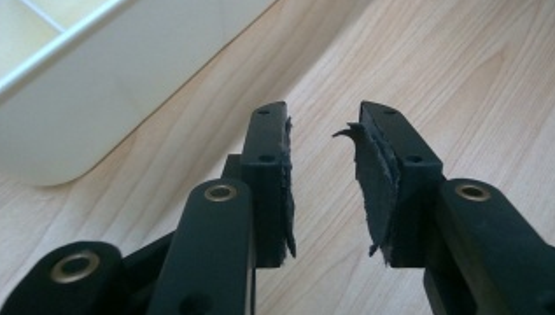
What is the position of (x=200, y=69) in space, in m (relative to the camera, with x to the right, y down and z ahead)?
(-0.040, -0.047, 0.200)

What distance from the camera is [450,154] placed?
185 mm

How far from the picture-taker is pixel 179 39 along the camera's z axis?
16.2cm

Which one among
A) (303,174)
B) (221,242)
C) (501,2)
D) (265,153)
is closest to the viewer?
(221,242)

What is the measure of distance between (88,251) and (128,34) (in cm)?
9.4

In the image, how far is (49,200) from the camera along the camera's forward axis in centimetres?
17.5

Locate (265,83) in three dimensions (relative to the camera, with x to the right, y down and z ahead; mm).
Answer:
(-6, -39, 198)

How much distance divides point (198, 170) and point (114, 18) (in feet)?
0.258

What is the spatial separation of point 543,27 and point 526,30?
1.2 cm

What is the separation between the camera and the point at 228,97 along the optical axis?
19.5 centimetres

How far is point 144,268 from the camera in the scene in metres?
0.071

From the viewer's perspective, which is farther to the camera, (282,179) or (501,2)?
(501,2)

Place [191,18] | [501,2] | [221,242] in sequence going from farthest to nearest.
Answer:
1. [501,2]
2. [191,18]
3. [221,242]

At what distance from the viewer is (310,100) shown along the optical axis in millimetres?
195

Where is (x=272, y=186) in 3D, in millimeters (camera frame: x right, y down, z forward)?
(-1, 6, 81)

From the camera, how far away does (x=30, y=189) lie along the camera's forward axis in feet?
0.581

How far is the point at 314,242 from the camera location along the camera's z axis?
0.170 meters

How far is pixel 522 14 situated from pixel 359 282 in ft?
0.620

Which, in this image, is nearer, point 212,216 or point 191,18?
point 212,216

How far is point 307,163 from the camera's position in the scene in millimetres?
183

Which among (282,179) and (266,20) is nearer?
(282,179)

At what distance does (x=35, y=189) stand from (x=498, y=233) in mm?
186

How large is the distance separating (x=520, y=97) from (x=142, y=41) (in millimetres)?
191
